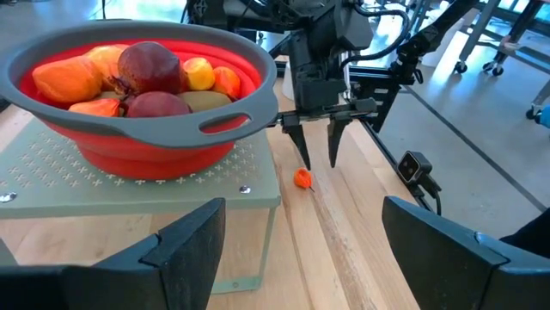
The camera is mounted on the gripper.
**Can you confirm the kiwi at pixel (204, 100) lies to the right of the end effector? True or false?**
false

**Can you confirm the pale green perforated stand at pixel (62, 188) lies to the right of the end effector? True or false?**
false

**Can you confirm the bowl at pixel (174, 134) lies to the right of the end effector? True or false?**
false

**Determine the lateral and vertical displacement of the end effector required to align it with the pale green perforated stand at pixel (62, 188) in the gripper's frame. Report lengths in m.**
0.176 m to the left, 0.039 m down

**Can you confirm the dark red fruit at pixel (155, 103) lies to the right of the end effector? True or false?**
false

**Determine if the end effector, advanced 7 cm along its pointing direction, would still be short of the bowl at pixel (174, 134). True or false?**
false

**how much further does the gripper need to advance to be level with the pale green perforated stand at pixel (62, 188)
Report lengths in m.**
0.094 m

